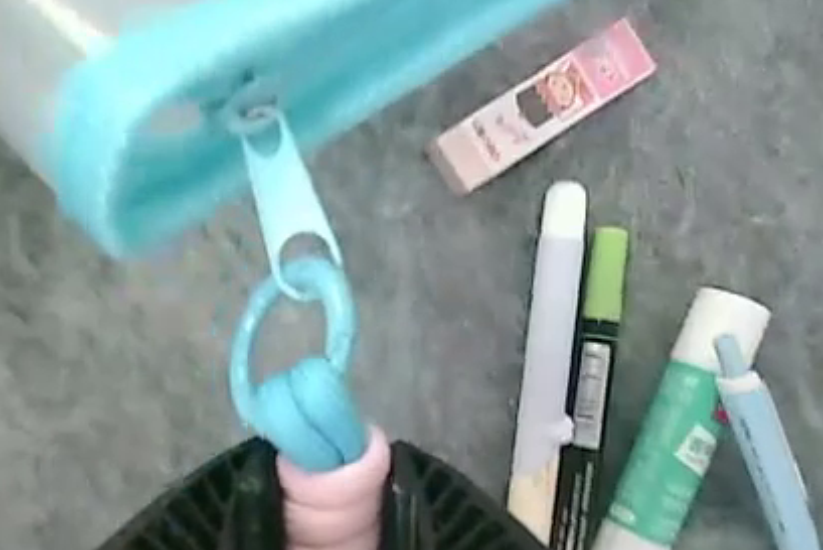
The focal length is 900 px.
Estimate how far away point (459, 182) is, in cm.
23.2
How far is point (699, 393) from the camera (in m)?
0.242
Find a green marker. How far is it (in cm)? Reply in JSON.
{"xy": [596, 367], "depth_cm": 24.7}
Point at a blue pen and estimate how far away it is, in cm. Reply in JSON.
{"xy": [797, 548], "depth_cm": 25.0}
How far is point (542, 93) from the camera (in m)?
0.231
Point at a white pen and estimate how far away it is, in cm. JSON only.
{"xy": [548, 357], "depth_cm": 24.3}
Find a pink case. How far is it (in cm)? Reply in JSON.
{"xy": [542, 131], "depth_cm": 23.2}
